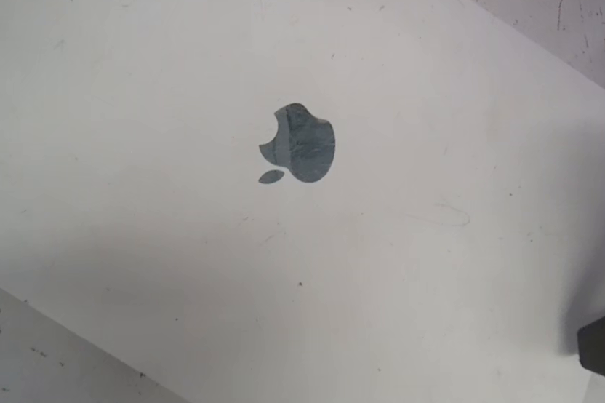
(1) If you walked around to the far side and faced the camera, would the apple logo be on your right or left relative to the laptop?
Solution: left
(2) For someone standing in front of the camera and facing it, is the laptop to their right or left?
Solution: right
